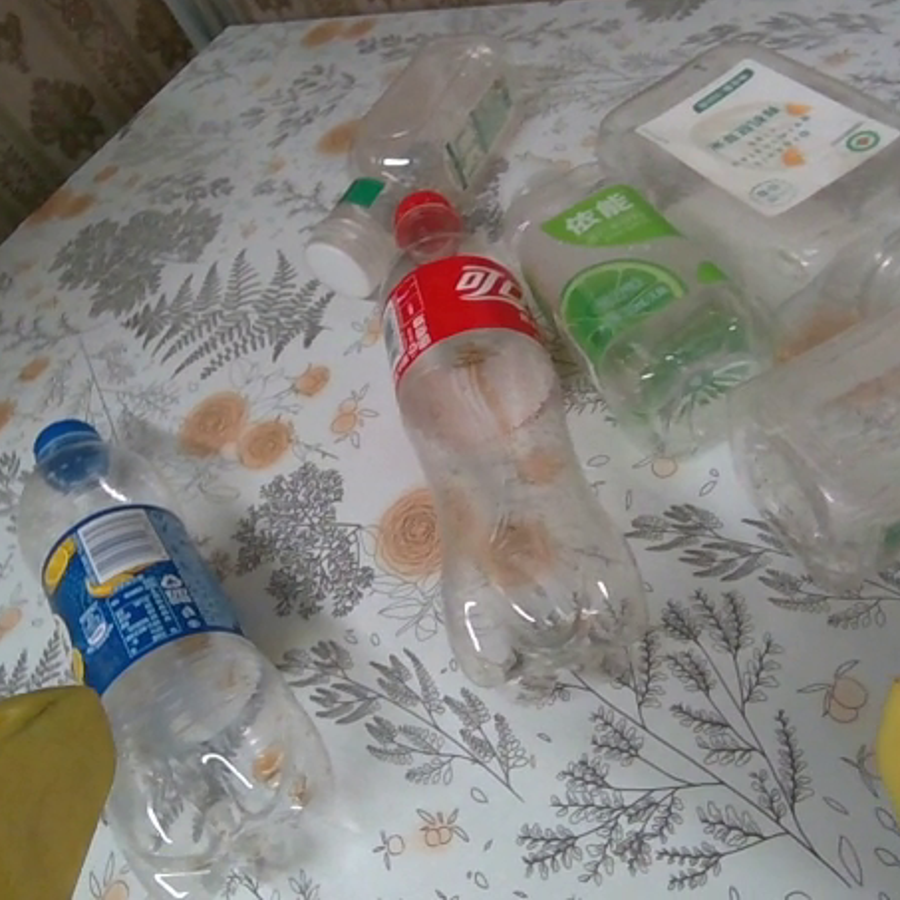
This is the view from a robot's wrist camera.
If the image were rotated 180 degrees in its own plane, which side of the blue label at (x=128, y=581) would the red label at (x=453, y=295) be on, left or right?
Left
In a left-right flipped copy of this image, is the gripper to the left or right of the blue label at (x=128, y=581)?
Left
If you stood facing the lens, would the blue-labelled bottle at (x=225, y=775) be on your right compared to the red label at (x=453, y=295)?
Yes
